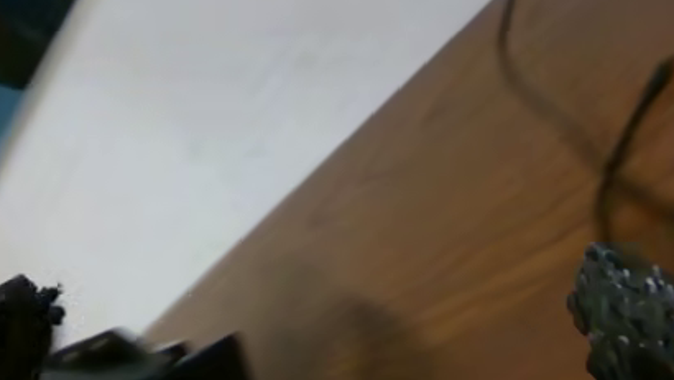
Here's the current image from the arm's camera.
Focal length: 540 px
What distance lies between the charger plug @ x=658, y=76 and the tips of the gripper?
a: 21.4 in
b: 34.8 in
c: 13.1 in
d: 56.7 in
c
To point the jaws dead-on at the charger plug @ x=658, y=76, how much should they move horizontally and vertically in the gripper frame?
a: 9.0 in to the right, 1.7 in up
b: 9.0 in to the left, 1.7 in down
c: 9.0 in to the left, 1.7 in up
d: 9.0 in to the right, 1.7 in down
d
